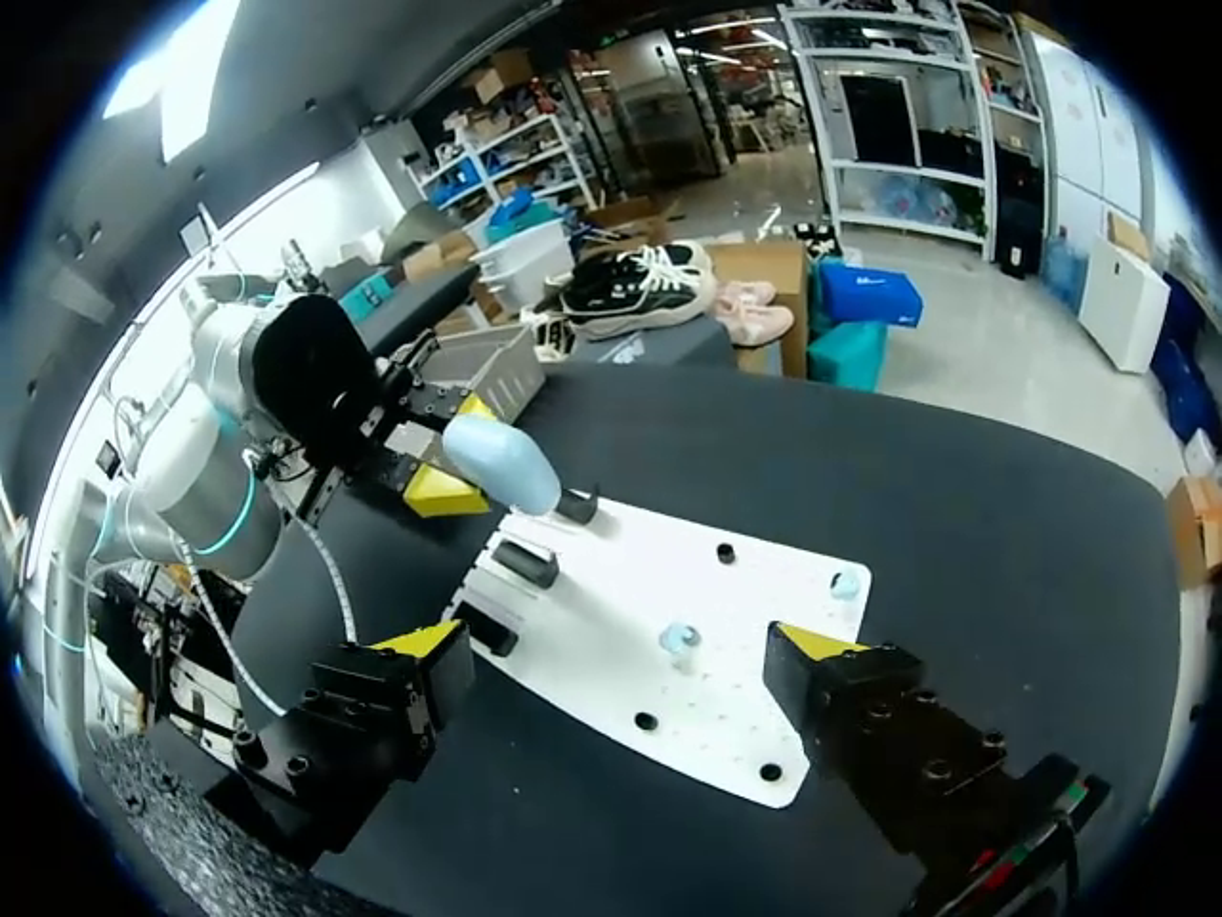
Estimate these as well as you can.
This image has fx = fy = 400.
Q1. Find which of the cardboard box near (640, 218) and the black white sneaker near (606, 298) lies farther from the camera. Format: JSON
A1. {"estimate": "cardboard box"}

